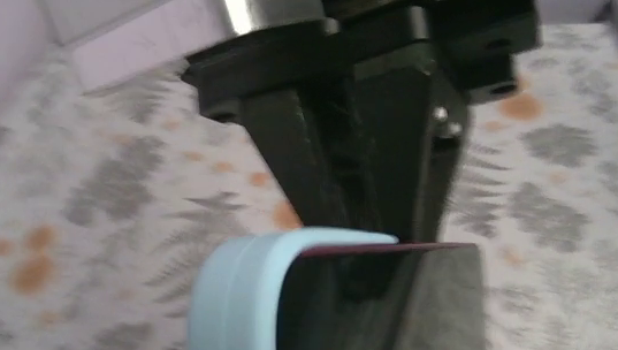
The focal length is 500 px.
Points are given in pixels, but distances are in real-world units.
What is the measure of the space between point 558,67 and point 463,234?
25.3 cm

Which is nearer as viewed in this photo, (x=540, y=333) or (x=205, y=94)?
(x=205, y=94)

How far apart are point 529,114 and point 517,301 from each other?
0.212 meters

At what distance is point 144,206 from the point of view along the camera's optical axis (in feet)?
1.502

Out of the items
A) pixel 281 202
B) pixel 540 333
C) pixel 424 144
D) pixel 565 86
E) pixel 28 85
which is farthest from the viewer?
pixel 28 85

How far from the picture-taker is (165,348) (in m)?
0.357

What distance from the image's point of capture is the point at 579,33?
595mm

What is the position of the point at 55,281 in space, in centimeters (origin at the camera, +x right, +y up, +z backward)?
(-21.9, -9.2, -40.5)

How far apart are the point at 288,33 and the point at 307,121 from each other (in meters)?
0.024

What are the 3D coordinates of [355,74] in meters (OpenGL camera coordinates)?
(0.011, 0.025, -0.130)

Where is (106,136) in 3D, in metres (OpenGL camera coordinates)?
(-0.225, 0.043, -0.535)

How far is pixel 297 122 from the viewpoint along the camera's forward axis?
0.135 metres

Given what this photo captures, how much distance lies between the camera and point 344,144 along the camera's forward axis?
15.1cm

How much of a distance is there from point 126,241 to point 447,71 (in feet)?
1.195

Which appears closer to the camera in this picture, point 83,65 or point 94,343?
point 83,65

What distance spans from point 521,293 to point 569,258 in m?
0.051

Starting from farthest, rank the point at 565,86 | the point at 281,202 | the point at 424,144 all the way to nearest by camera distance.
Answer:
the point at 565,86, the point at 281,202, the point at 424,144

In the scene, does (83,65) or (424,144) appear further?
(424,144)

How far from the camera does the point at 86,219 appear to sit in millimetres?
452

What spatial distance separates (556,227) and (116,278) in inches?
14.24

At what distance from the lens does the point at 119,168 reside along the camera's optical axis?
49.8 centimetres

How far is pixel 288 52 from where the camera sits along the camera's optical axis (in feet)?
0.441

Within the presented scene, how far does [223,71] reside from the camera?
142 mm
